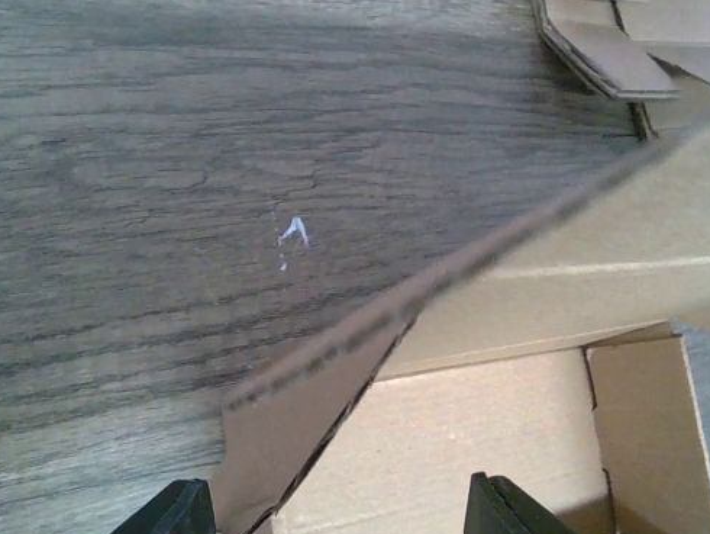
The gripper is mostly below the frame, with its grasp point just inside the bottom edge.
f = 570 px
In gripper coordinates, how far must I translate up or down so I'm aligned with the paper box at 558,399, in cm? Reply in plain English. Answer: Move the gripper 8.1cm down.
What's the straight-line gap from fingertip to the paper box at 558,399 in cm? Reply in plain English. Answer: That's about 20.0cm.
